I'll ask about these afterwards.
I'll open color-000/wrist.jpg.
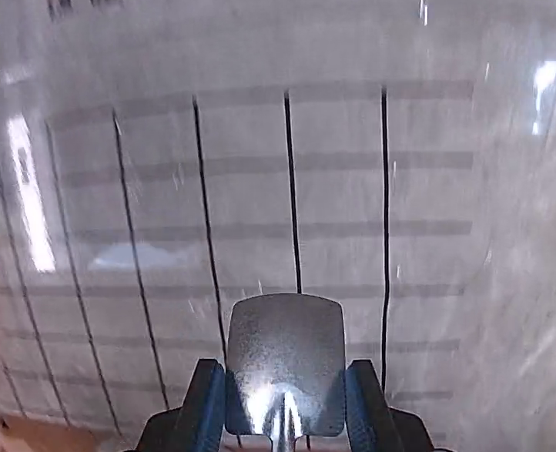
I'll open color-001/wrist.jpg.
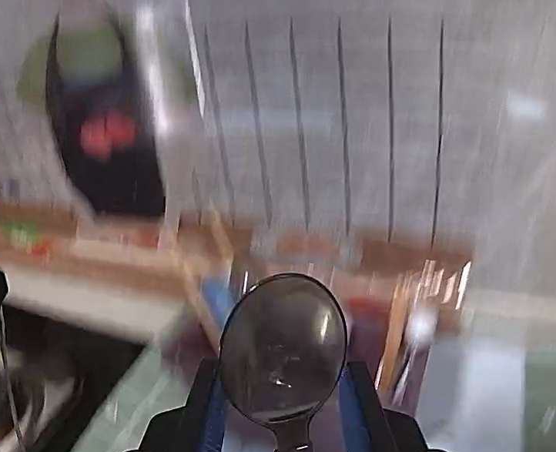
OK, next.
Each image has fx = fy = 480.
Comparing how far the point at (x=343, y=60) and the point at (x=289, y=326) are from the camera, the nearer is the point at (x=289, y=326).
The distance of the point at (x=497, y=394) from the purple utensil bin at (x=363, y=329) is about 158 millimetres.
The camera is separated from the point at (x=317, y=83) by 384 millimetres.
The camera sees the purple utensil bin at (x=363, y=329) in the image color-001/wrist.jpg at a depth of 362 millimetres.
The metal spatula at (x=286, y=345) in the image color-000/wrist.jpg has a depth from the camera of 125 millimetres.
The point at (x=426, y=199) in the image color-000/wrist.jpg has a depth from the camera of 200 millimetres.
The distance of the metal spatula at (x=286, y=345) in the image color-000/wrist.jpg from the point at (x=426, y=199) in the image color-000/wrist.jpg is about 106 millimetres.
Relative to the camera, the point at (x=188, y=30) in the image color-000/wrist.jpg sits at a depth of 193 millimetres.
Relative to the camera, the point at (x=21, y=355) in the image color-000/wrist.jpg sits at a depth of 265 millimetres.
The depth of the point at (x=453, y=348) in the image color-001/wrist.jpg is 439 millimetres.
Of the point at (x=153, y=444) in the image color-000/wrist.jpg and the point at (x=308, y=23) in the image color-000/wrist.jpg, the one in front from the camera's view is the point at (x=153, y=444) in the image color-000/wrist.jpg.
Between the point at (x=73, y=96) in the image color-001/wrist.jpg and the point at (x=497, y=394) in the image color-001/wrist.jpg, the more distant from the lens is the point at (x=73, y=96) in the image color-001/wrist.jpg.
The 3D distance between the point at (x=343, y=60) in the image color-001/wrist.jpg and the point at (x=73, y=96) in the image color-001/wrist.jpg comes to 308 millimetres.
